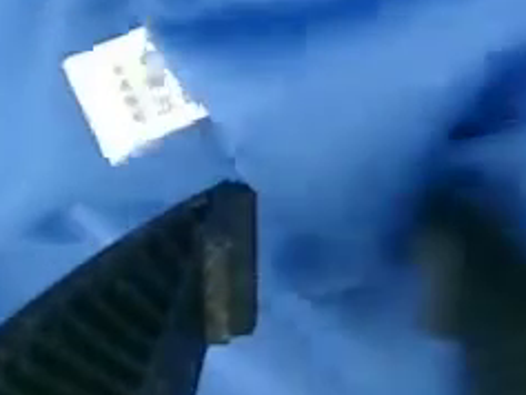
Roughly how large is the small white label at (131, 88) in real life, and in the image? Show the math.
Physical span ≈ 1.7 cm
Opposite edges: (107, 40), (159, 143)
Span in pixels = √((159 - 107)² + (143 - 40)²) = 115 px
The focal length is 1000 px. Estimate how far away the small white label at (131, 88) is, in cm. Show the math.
Depth = focal length × physical span / span in pixels = 1000 × 1.7 / 115 = 14.8 cm
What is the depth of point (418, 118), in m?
0.136
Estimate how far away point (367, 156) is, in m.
0.138
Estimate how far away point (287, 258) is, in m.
0.149
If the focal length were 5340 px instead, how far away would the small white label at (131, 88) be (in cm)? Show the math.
Depth = focal length × physical span / span in pixels = 5340 × 1.7 / 115 = 78.9 cm
